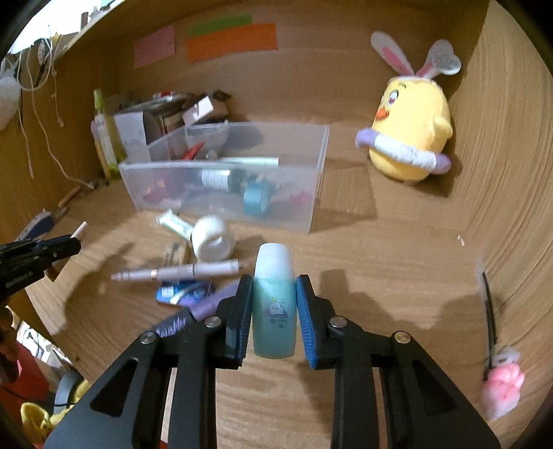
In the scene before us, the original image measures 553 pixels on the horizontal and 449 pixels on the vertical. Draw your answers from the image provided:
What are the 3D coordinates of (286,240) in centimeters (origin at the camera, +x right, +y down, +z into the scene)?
(1.3, 1.1, 21.5)

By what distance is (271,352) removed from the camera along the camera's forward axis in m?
0.096

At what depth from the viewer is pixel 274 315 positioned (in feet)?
0.338

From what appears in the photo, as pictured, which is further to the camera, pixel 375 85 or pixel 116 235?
pixel 375 85

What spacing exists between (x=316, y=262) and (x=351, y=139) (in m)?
0.322

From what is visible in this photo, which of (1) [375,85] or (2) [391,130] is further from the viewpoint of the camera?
(1) [375,85]

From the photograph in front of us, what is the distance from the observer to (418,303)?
14.6cm

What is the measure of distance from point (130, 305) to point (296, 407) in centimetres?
16.4

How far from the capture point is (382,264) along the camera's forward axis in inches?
7.17

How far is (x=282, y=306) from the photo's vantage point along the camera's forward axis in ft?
0.348

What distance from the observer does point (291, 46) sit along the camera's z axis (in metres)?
0.295

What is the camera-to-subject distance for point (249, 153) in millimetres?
342

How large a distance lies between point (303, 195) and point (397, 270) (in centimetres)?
11.5

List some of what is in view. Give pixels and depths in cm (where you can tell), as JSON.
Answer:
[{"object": "pen", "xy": [180, 273], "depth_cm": 16.7}, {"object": "teal bottle", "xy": [274, 304], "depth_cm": 10.6}, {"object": "tape roll", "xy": [213, 238], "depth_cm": 17.4}, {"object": "clear bin", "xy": [311, 193]}]

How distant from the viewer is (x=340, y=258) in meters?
0.193

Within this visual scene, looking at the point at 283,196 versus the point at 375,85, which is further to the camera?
the point at 375,85

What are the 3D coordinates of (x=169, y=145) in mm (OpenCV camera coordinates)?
(-171, -141, 307)

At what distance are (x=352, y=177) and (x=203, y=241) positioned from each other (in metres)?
0.247
